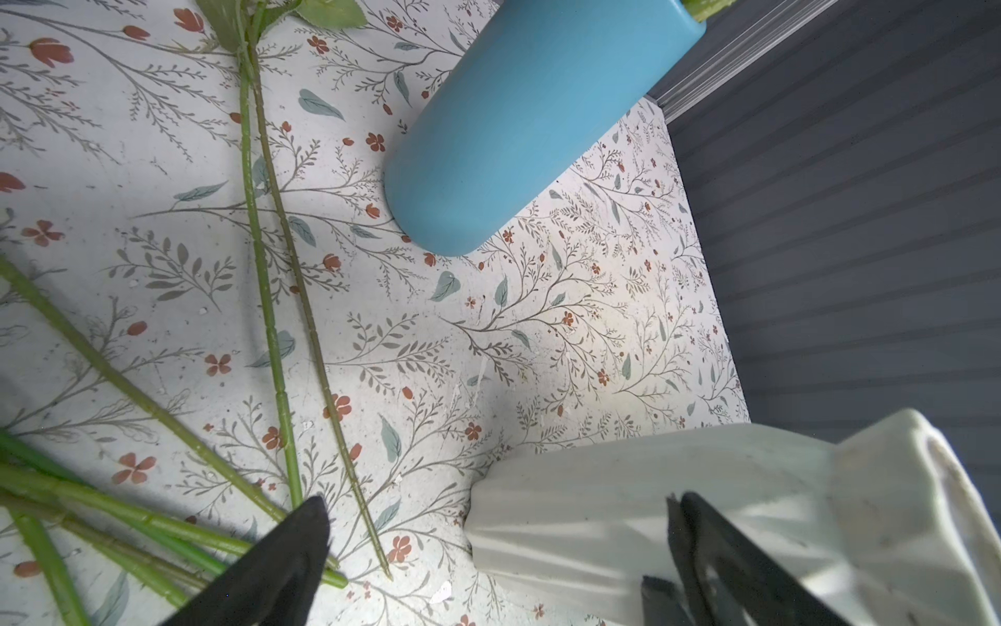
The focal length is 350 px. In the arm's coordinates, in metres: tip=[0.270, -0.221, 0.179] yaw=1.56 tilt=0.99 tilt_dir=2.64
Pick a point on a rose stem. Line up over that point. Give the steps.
Rose stem: at (203, 557)
Spot straight below the gripper: (341, 483)
Offset right in the image ≈ -0.061 m
Offset up in the image ≈ -0.028 m
Image right, in the arm's axes = (cos(yaw), sin(yaw)) = (cos(1.56), sin(1.56)) = (0.011, 1.000)
Image up, in the arm's axes = (-sin(yaw), cos(yaw)) = (-1.000, 0.011)
Move = offset right * image right + offset up * image up = -0.061 * (0.011, 1.000) + (-0.028) * (-1.000, 0.011) = (0.027, -0.061) m
New position = tip + move = (0.270, -0.221) + (0.027, -0.061) = (0.297, -0.282) m
Length of the move = sqrt(0.027^2 + (-0.061)^2) = 0.067 m
Lined up to begin with (within 0.02 m)? 0.067 >= 0.02, so no
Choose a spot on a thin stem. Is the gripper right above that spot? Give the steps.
Thin stem: at (245, 61)
Spot straight below the gripper: (341, 483)
Offset right in the image ≈ -0.101 m
Offset up in the image ≈ 0.238 m
Image right, in the arm's axes = (cos(yaw), sin(yaw)) = (cos(1.56), sin(1.56)) = (0.011, 1.000)
Image up, in the arm's axes = (-sin(yaw), cos(yaw)) = (-1.000, 0.011)
Move = offset right * image right + offset up * image up = -0.101 * (0.011, 1.000) + 0.238 * (-1.000, 0.011) = (-0.239, -0.098) m
New position = tip + move = (0.270, -0.221) + (-0.239, -0.098) = (0.031, -0.319) m
Length of the move = sqrt((-0.239)^2 + (-0.098)^2) = 0.258 m
Lined up (within 0.02 m)? 0.258 >= 0.02, so no
